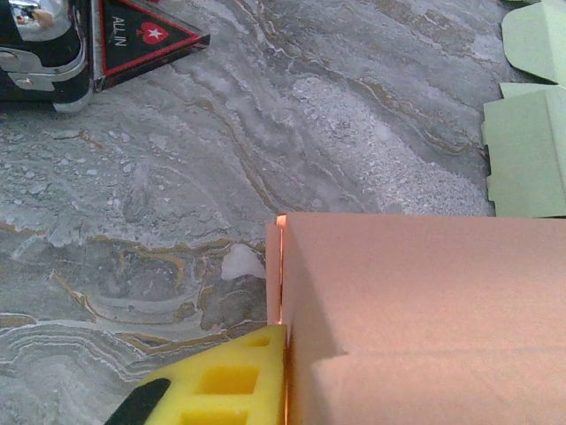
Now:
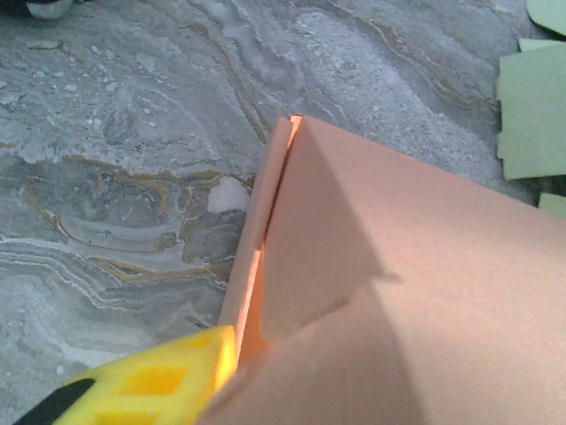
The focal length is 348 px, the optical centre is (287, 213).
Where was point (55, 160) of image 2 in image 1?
[80, 242]
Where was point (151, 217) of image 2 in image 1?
[170, 289]
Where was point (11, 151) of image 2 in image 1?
[41, 238]
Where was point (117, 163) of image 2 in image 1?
[136, 240]
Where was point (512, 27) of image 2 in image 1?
[492, 72]
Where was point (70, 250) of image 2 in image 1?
[97, 327]
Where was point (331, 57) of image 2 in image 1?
[326, 119]
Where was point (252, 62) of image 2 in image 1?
[254, 131]
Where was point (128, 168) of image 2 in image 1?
[147, 244]
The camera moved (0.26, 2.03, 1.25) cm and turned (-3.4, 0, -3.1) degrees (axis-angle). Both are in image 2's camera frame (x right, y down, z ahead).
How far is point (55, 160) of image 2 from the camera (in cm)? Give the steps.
In image 1: (80, 242)
Lens distortion: small
Corrected for the turn = (80, 242) rotated by (3.4, 0, 3.1) degrees = (80, 210)
Parallax in y = 210 − 160 = 50 px
Pixels from centre = 210 − 213 = -3 px
Depth = (focal length × move down − pixels from centre × move ahead) / parallax = (348 × 2.03 − (-3) × 1.25) / 50 = (706.44 − (-3.75)) / 50 = 710.19 / 50 = 14.2 cm
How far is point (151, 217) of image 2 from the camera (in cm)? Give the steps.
In image 1: (170, 289)
Lens distortion: small
Corrected for the turn = (170, 289) rotated by (3.4, 0, 3.1) degrees = (168, 261)
Parallax in y = 261 − 217 = 44 px
Pixels from centre = 261 − 213 = 48 px
Depth = (focal length × move down − pixels from centre × move ahead) / parallax = (348 × 2.03 − 48 × 1.25) / 44 = (706.44 − 60) / 44 = 646.44 / 44 = 14.7 cm
